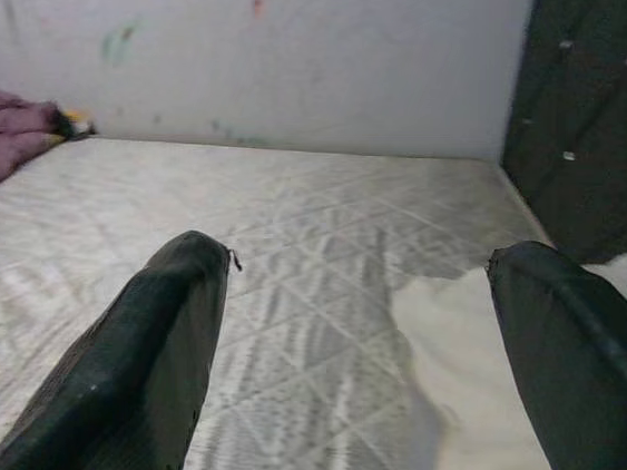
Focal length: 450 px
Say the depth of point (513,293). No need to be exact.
Around 0.09 metres.
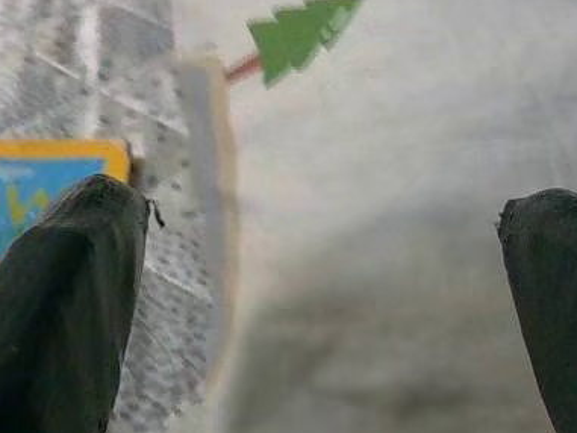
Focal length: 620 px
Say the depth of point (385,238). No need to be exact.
Around 0.19 metres.
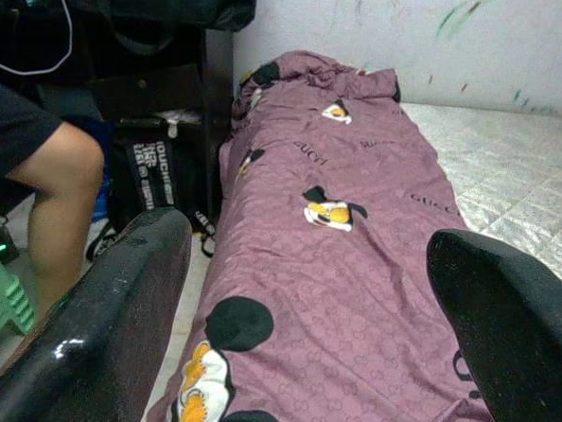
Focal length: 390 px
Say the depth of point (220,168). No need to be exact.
Around 1.17 metres.
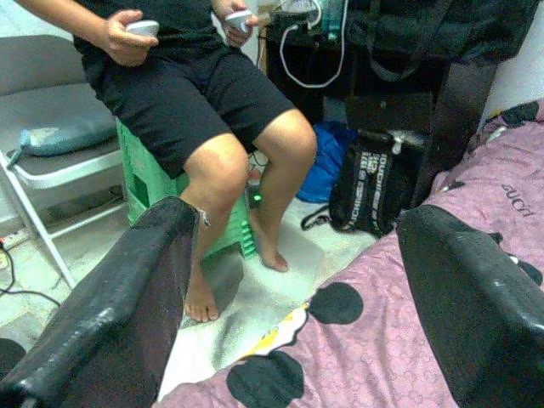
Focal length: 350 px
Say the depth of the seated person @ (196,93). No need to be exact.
Around 0.74 metres.
